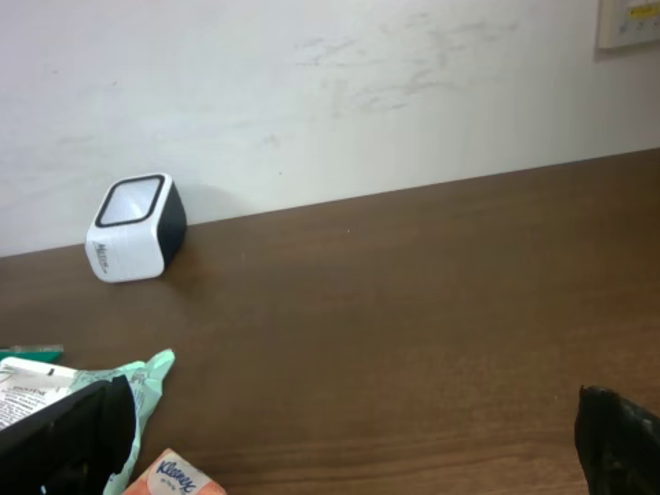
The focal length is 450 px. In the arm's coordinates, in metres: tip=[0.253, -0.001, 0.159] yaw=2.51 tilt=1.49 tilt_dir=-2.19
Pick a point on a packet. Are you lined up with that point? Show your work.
Packet: at (32, 384)
Spot straight below the gripper: below the picture
Error right in the picture ≈ -0.266 m
Error up in the picture ≈ 0.174 m
Picture right, in the arm's axes = (cos(yaw), sin(yaw)) = (cos(2.51), sin(2.51)) = (-0.807, 0.590)
Picture up, in the arm's axes = (-sin(yaw), cos(yaw)) = (-0.590, -0.807)
Move = error right × picture right + error up × picture up = -0.266 × (-0.807, 0.590) + 0.174 × (-0.590, -0.807) = (0.112, -0.297) m
New position = tip + move = (0.253, -0.001) + (0.112, -0.297) = (0.365, -0.298) m
Distance to move = √(0.112² + (-0.297)²) = 0.317 m
Lined up (within 0.02 m)? 0.317 ≥ 0.02, so no
